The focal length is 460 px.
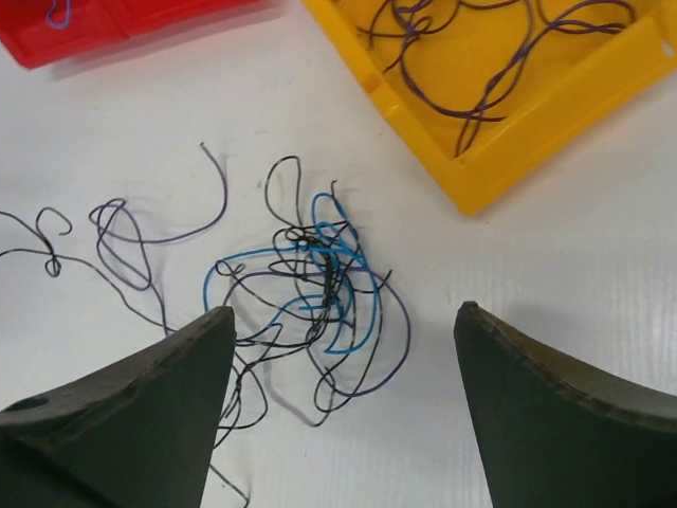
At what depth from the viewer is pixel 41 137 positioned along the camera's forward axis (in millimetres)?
408

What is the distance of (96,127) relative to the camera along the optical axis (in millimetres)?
379

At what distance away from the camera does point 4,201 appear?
0.420m

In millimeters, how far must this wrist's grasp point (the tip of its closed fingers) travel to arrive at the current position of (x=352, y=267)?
115

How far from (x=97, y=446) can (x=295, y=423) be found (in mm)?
211

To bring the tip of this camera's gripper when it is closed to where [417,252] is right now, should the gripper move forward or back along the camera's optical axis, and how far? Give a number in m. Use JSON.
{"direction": "forward", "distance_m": 0.101}

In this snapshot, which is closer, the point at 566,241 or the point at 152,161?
the point at 566,241

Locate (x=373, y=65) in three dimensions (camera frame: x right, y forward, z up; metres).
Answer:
(0.015, 0.188, 0.078)

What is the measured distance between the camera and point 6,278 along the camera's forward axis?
1.326ft

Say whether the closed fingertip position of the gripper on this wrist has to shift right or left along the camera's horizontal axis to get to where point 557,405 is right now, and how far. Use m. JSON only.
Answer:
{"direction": "right", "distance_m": 0.036}

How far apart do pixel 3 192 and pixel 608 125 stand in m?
0.483

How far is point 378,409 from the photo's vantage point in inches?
9.76

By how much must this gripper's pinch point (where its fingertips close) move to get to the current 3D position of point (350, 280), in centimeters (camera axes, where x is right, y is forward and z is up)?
(0.5, 11.5, 0.4)

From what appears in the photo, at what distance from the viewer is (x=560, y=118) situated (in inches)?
7.60

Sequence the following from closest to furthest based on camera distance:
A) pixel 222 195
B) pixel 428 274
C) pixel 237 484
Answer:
pixel 428 274, pixel 237 484, pixel 222 195

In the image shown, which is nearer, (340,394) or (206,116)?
(340,394)

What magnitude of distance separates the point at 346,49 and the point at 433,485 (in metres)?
0.213

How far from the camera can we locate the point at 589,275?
0.697 feet

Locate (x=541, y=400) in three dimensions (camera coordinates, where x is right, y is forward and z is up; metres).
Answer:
(0.038, 0.084, -0.028)

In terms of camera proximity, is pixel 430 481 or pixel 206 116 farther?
pixel 206 116

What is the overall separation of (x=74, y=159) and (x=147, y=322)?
0.164 metres

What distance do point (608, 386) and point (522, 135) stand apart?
143mm

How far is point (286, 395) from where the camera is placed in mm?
273

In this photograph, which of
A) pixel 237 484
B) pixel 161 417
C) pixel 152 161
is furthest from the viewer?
pixel 152 161

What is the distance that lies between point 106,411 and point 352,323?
195 mm

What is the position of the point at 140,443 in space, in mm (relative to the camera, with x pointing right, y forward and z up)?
(-36, 83, -34)

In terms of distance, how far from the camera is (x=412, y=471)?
0.236 metres
